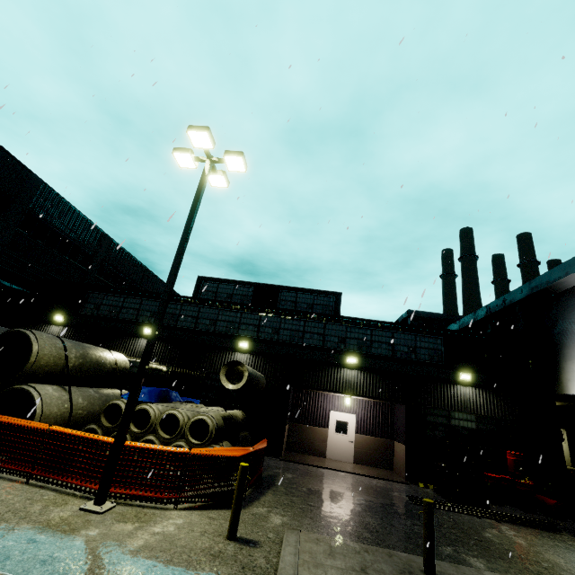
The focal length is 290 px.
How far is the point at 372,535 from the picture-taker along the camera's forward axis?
7.15 meters

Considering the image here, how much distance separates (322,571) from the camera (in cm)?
499

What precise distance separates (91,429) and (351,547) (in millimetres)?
9547

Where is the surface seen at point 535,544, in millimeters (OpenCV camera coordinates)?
(7291, 7528, 8438)

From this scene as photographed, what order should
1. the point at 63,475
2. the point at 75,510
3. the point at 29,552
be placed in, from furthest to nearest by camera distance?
the point at 63,475
the point at 75,510
the point at 29,552

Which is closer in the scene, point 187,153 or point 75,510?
point 75,510

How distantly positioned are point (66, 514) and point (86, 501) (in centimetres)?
73

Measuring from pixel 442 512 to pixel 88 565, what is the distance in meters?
10.7

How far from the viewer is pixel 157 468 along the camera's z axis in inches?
274

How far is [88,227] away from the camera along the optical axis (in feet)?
86.6

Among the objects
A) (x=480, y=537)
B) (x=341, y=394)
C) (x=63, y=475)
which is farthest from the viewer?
(x=341, y=394)

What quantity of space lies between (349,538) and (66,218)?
28925mm

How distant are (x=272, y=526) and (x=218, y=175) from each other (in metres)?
10.5

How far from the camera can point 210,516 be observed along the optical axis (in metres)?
6.77

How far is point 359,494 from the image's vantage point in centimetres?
1050

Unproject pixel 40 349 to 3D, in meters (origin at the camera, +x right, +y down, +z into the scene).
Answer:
(-8.63, 2.15, 10.06)

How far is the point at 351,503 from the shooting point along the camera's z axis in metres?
9.35

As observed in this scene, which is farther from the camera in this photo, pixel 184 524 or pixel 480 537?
pixel 480 537

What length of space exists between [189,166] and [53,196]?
65.2 feet

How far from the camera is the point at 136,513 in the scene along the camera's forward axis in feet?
20.7

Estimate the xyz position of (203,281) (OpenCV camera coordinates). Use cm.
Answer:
(-640, -44, 2191)

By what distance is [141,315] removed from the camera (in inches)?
709
